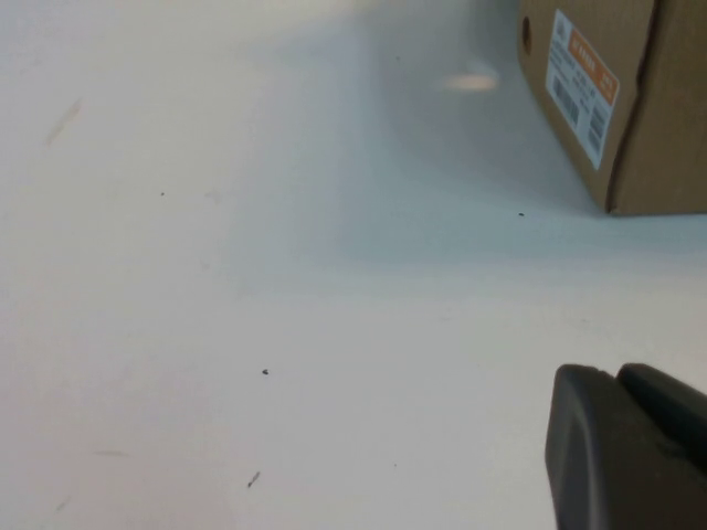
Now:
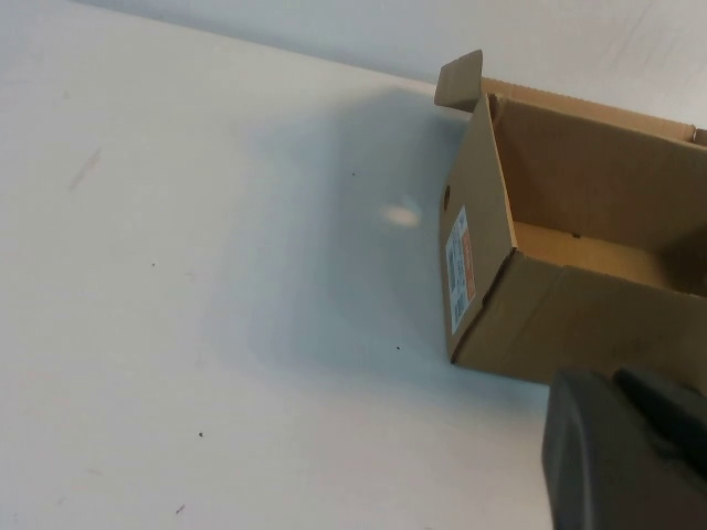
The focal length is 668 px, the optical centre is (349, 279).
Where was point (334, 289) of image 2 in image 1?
[408, 171]
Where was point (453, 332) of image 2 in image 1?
[597, 166]
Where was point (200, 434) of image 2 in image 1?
[263, 373]
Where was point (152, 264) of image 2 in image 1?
[161, 194]
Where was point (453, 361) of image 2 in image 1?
[609, 208]
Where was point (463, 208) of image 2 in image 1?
[558, 13]
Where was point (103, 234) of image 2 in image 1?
[92, 177]
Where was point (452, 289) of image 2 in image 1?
[575, 120]
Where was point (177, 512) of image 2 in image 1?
[248, 486]
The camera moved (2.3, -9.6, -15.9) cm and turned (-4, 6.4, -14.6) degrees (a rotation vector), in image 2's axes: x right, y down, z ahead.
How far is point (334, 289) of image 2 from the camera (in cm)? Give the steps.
Match in image 1: (408, 171)
Lens distortion: small
Corrected for the turn = (408, 171) rotated by (4, -6.4, 14.6) degrees = (366, 133)
Parallax in y = 133 - 289 = -156 px
Pixels from centre = 133 - 279 = -146 px
Depth = (focal length * move down - pixels from centre * move ahead) / parallax = (668 * (-9.6) - (-146) * (-15.9)) / (-156) = (-6412.8 - 2321.4) / (-156) = -8734.2 / (-156) = 56.0 cm
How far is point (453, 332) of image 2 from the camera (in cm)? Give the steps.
Match in image 1: (597, 166)
Lens distortion: small
Corrected for the turn = (597, 166) rotated by (4, -6.4, 14.6) degrees = (543, 178)
Parallax in y = 178 - 332 = -154 px
Pixels from centre = 178 - 279 = -101 px
Depth = (focal length * move down - pixels from centre * move ahead) / parallax = (668 * (-9.6) - (-101) * (-15.9)) / (-154) = (-6412.8 - 1605.9) / (-154) = -8018.7 / (-154) = 52.1 cm
